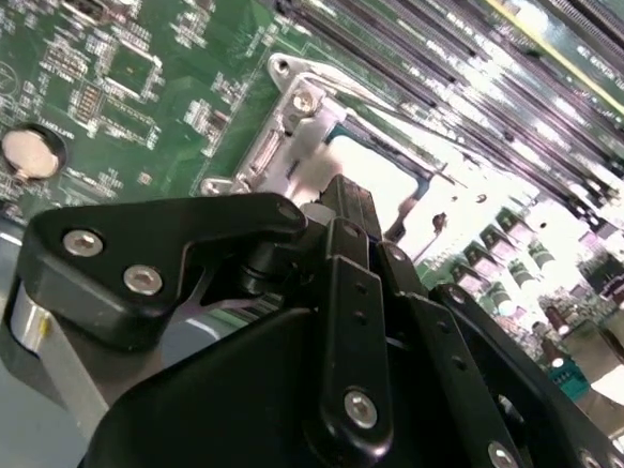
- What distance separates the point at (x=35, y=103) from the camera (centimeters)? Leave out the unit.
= 15.8
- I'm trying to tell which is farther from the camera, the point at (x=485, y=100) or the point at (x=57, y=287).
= point at (x=485, y=100)
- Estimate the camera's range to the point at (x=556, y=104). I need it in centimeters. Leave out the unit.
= 15.1
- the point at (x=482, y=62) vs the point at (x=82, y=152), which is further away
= point at (x=82, y=152)
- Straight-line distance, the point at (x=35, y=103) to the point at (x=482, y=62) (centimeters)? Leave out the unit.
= 16.3
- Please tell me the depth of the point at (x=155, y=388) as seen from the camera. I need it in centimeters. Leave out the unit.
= 6.0
